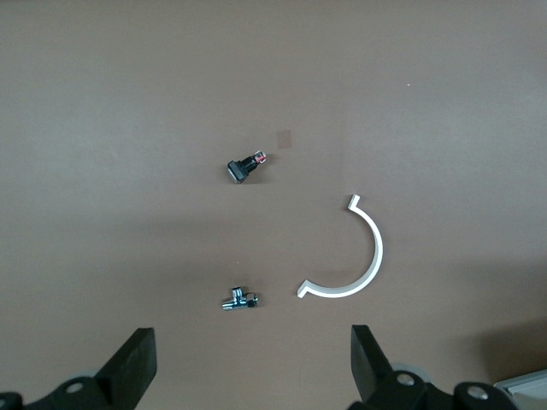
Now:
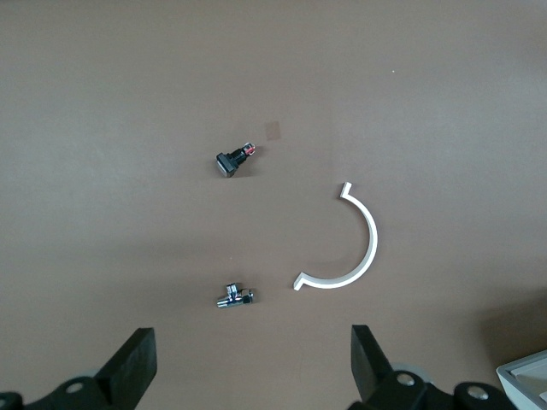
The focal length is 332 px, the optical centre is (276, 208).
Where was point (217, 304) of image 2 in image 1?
[222, 306]
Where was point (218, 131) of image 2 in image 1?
[230, 138]
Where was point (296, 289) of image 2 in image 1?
[299, 296]
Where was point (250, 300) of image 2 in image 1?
[255, 304]
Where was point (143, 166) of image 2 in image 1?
[155, 168]
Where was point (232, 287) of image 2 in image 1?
[238, 290]
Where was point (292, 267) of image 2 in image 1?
[297, 275]
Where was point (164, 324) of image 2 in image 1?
[170, 322]
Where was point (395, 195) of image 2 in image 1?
[403, 209]
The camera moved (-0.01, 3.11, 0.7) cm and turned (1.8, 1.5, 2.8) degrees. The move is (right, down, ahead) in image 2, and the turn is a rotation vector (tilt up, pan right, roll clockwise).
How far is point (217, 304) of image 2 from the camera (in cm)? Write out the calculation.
Same point in image 1: (222, 306)
Lens distortion: small
With the camera's turn undone = (222, 306) rotated by (-1.8, -1.5, -2.8) degrees = (218, 321)
Shift in y = 321 - 304 = 17 px
Pixels from centre = 321 - 208 = 113 px
Depth = (focal length · move down - pixels from centre · move ahead) / shift = (332 · 3.11 - 113 · 0.7) / 17 = (1032.52 - 79.1) / 17 = 953.42 / 17 = 56.1 cm
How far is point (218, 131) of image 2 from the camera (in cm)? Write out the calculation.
Same point in image 1: (230, 138)
Lens distortion: small
With the camera's turn undone = (230, 138) rotated by (-1.8, -1.5, -2.8) degrees = (218, 151)
Shift in y = 151 - 131 = 20 px
Pixels from centre = 151 - 208 = -57 px
Depth = (focal length · move down - pixels from centre · move ahead) / shift = (332 · 3.11 - (-57) · 0.7) / 20 = (1032.52 - (-39.9)) / 20 = 1072.42 / 20 = 53.6 cm
